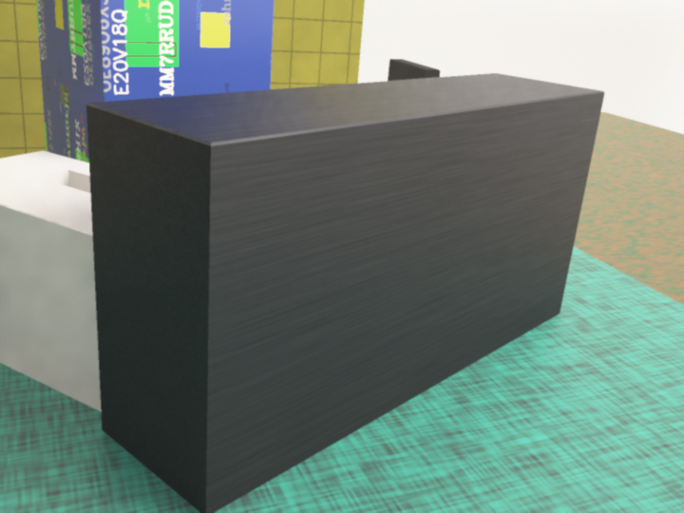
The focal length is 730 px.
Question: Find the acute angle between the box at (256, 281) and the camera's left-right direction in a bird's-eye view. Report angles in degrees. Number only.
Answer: 47

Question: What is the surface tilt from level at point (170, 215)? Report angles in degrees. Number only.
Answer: 90

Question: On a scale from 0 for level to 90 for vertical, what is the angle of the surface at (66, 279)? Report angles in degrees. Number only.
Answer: 90

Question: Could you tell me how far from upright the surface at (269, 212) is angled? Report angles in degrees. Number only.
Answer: 0

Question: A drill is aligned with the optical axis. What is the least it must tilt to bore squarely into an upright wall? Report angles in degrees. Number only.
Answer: 21

